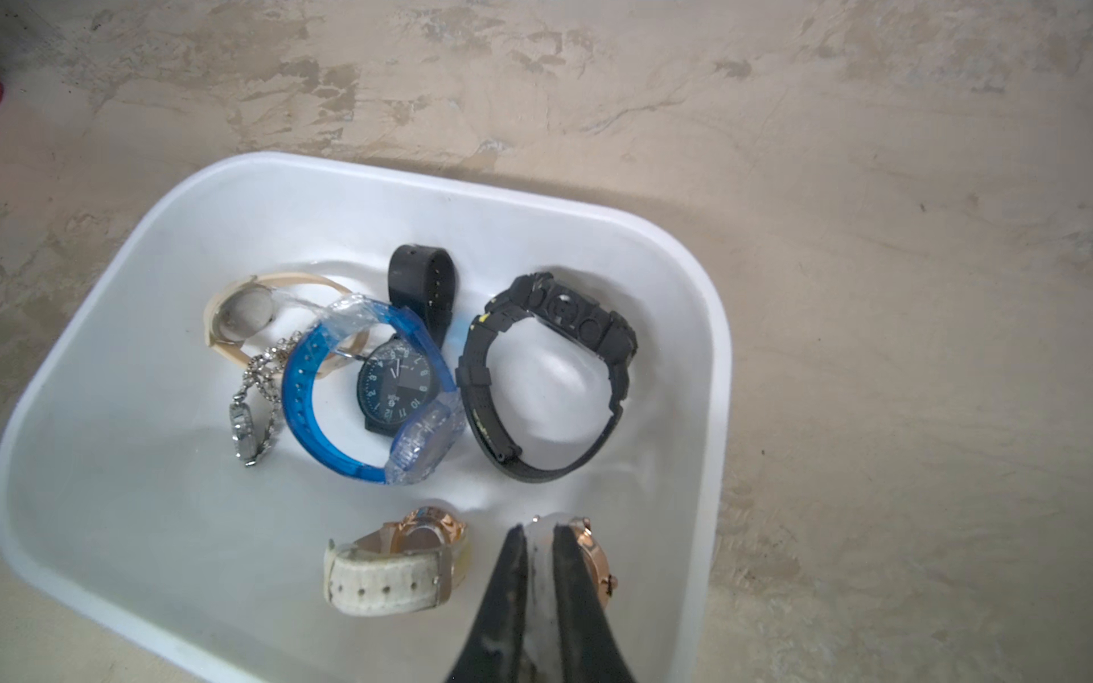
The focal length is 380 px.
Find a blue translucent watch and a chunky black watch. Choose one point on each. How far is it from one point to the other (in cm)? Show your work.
Blue translucent watch: at (434, 425), depth ≈ 15.5 cm
Chunky black watch: at (541, 297), depth ≈ 15.1 cm
Offset in the image plane ≈ 6.4 cm
Depth offset = 15.5 - 15.1 = 0.4 cm
Distance = √(offset in the image plane² + depth offset²) = √(6.4² + 0.4²) = 6.4 cm
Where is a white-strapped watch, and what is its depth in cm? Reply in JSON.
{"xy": [396, 572], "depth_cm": 11.7}
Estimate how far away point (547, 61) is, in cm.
27.3
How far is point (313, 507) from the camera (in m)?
0.183
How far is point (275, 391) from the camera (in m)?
0.192
